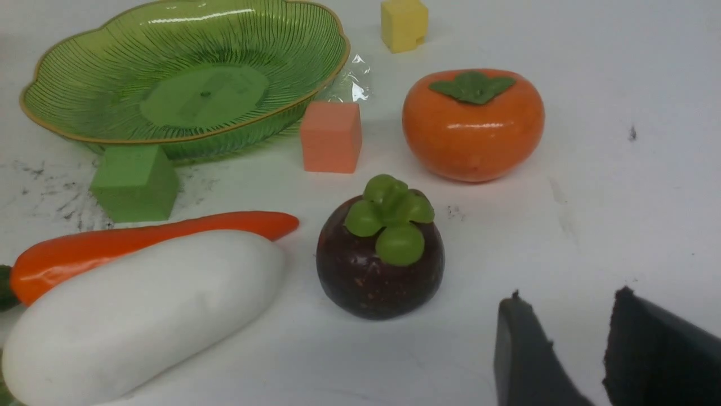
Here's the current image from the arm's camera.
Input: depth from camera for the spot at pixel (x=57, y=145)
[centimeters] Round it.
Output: 39
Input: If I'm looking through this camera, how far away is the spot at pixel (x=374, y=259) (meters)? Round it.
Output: 0.23
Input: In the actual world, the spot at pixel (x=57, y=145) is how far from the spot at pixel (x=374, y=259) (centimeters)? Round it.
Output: 30
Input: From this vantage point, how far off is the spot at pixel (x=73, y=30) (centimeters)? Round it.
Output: 54
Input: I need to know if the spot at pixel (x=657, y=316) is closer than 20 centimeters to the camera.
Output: Yes
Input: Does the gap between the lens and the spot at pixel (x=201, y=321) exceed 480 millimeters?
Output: No
